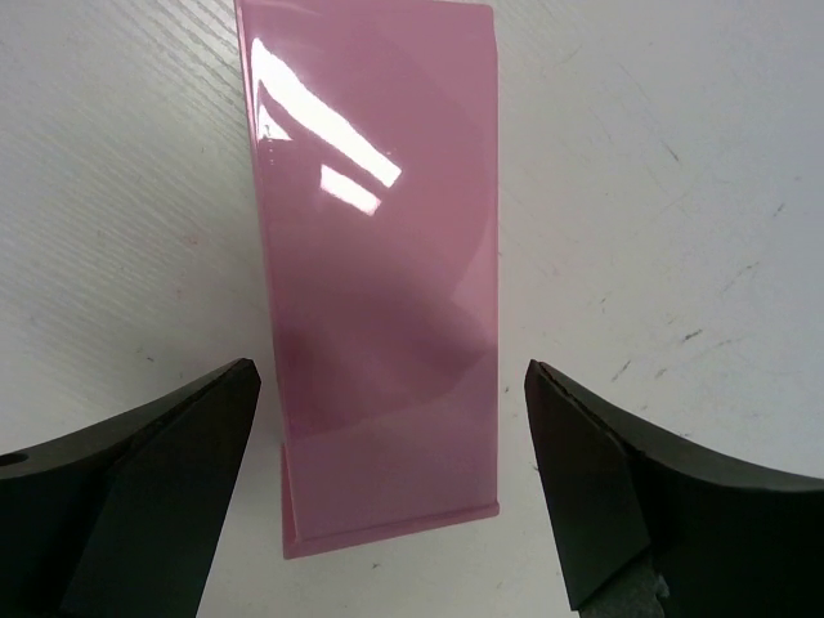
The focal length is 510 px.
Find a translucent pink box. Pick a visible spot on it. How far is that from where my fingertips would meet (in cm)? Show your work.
Where the fingertips would meet: pixel (391, 372), depth ≈ 14.9 cm
Translucent pink box: pixel (374, 95), depth ≈ 13.5 cm
Forward = object depth − fingertip depth = 13.5 − 14.9 = -1.4 cm
Right of the fingertips ≈ -0.4 cm
Down from the fingertips ≈ -7.6 cm
Distance = √(forward² + right² + down²) = √((-1.4)² + (-0.4)² + (-7.6)²) = 7.7 cm
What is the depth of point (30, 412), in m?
0.203
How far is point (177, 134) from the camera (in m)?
0.190
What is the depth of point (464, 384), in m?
0.164
